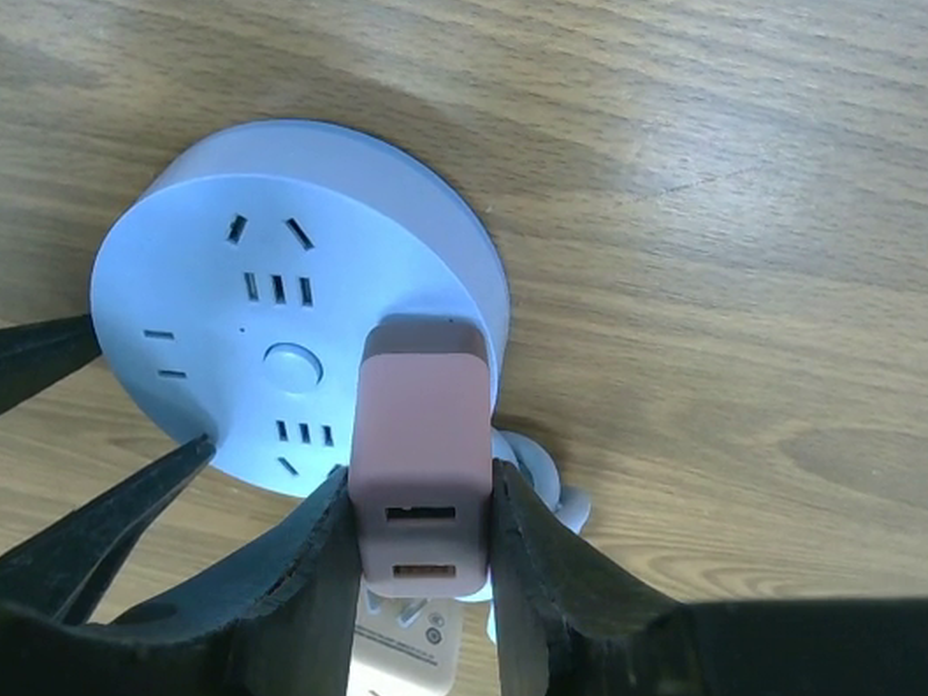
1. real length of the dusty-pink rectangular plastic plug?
5.7 centimetres
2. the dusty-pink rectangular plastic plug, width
2.5 centimetres
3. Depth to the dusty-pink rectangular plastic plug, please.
13.0 centimetres
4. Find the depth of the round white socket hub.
15.2 centimetres
